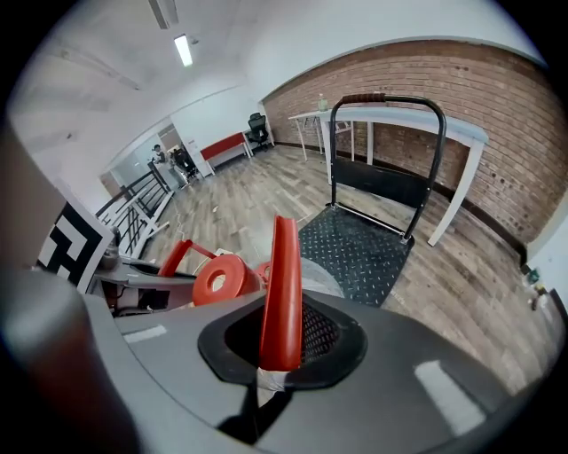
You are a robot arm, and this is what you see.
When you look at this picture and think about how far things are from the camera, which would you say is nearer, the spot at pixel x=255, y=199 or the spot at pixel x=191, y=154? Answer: The spot at pixel x=255, y=199
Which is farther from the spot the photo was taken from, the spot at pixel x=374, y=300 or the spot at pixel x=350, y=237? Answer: The spot at pixel x=350, y=237
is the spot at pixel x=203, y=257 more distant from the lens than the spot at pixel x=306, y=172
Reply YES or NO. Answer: NO
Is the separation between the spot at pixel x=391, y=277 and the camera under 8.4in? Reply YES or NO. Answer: NO
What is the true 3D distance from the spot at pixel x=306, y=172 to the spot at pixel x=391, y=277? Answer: 64.8in
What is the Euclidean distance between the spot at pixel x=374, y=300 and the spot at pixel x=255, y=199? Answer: 60.9in
